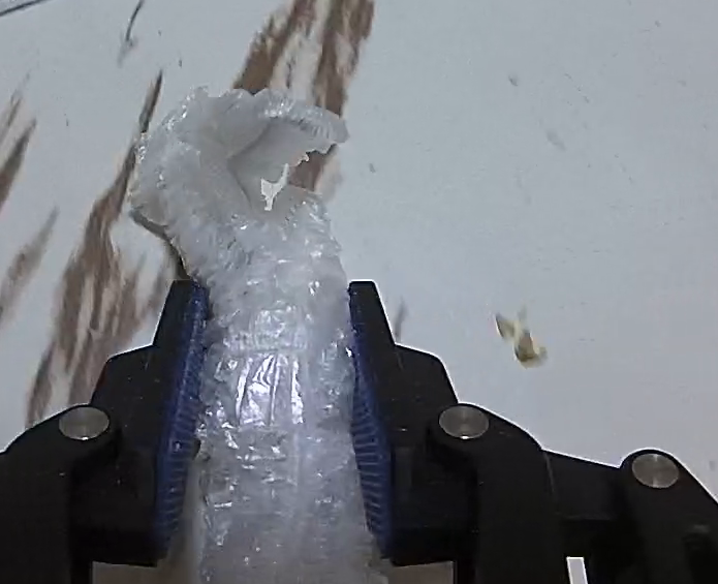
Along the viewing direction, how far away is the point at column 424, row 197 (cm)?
14.8 centimeters
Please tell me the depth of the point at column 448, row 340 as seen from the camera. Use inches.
5.3 inches
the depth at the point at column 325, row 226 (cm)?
13.5 centimeters
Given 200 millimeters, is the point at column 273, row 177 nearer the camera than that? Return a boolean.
True
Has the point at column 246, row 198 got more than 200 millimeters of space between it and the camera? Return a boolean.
False
